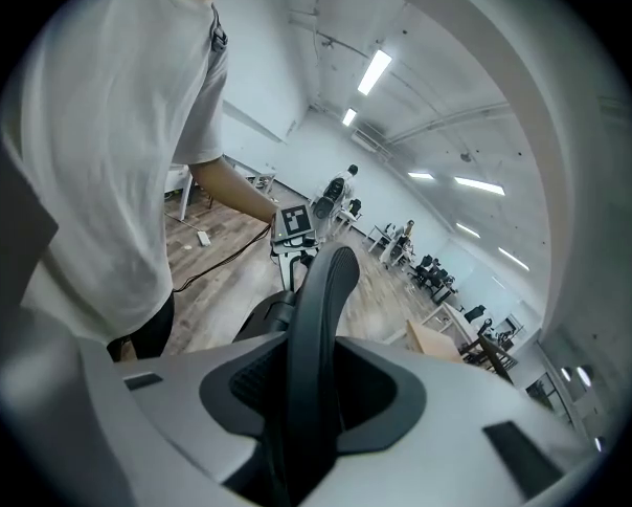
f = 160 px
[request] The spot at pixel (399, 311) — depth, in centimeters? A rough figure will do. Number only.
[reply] 280
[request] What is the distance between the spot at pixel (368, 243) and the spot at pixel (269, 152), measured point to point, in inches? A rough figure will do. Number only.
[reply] 185
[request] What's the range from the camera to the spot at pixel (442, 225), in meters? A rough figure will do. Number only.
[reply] 5.67
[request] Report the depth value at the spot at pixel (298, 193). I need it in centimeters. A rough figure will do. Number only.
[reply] 567
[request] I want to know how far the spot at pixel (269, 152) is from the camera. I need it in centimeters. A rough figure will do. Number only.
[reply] 421
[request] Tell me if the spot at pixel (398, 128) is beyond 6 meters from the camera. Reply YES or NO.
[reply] NO
